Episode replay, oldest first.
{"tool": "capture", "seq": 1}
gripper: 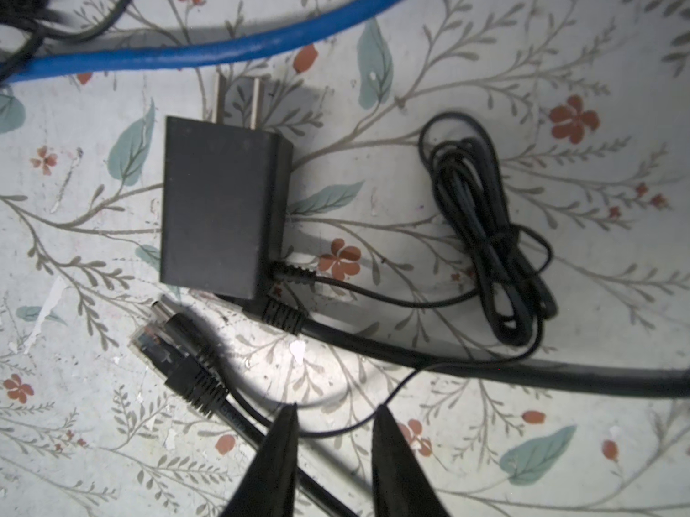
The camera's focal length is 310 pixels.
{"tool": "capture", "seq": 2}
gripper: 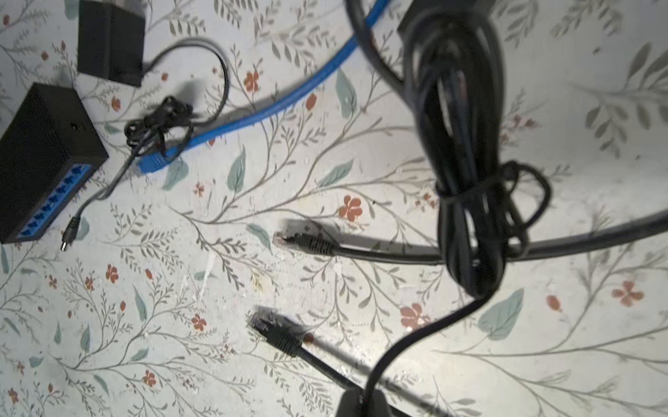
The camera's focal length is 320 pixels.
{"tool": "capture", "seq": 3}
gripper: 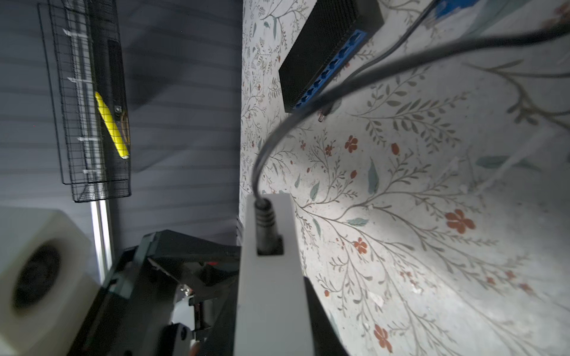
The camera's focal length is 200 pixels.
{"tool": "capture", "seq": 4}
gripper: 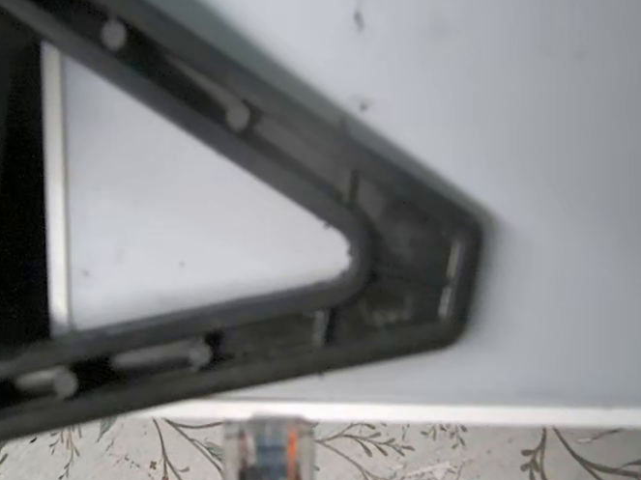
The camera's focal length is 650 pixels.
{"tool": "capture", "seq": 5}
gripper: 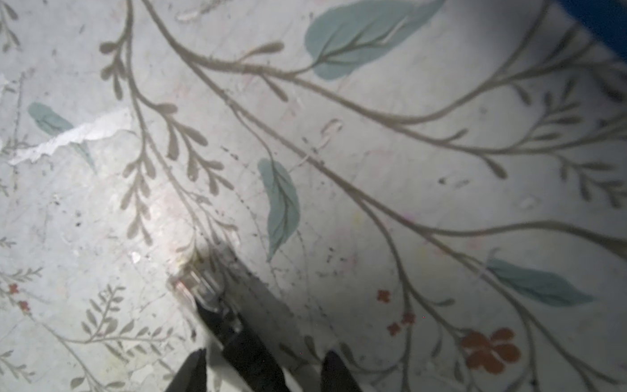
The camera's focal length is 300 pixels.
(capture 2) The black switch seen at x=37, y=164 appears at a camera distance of 295 millimetres.
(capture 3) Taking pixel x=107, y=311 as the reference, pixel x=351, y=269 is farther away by 105 millimetres.
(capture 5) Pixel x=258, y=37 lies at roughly 73 millimetres from the camera.
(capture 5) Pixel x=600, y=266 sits 92 millimetres from the camera.
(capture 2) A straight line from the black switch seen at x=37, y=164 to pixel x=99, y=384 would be 205 millimetres long.
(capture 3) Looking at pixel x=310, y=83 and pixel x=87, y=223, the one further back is pixel x=87, y=223.
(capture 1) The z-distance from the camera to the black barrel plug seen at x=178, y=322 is 123 millimetres.
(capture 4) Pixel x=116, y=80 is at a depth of 72 millimetres.
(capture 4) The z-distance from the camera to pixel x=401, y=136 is 80 millimetres.
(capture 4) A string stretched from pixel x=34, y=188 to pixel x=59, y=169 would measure 6 millimetres.
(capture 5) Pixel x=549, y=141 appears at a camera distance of 83 millimetres.
